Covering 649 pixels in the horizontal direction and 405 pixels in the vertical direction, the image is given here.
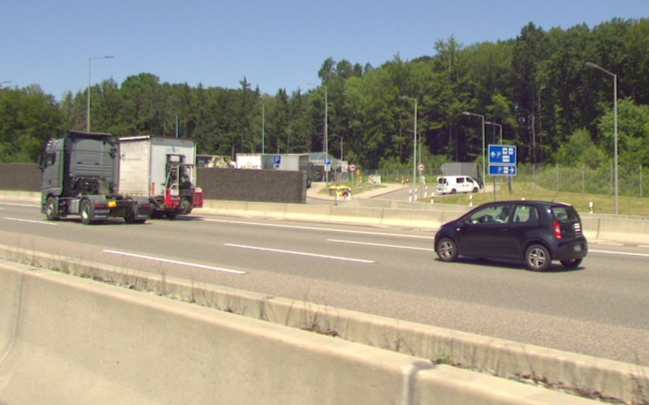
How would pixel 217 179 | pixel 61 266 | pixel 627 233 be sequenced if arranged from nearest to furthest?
1. pixel 627 233
2. pixel 61 266
3. pixel 217 179

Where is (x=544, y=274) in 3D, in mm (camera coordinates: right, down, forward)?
(4627, 1477, 13718)

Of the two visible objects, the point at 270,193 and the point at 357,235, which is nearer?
the point at 357,235

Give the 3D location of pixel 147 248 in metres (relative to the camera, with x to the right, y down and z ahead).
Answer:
(-4.85, 1.20, 19.31)

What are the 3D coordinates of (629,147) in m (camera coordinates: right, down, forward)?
(25.96, -4.49, 54.36)

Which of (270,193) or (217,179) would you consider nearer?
(217,179)

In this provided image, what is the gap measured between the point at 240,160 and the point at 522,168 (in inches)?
1294

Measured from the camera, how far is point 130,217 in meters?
26.8

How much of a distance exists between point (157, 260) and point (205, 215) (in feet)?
52.6

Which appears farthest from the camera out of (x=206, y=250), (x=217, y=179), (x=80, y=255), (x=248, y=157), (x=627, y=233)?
(x=248, y=157)

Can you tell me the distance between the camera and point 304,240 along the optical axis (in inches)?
902

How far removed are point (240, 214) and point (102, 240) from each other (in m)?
17.1

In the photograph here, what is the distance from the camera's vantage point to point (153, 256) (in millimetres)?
17128

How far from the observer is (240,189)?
49809mm

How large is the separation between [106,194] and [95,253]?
1284 cm

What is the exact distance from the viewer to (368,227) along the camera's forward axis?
30.9 meters

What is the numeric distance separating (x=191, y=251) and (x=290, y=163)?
2035 inches

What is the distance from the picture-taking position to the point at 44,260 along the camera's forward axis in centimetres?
1565

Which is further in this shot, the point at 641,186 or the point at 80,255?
the point at 641,186

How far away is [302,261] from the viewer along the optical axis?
16.1 meters

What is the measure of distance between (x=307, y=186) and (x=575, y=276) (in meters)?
34.0

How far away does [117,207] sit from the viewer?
1049 inches

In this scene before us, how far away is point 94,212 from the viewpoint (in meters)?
28.0
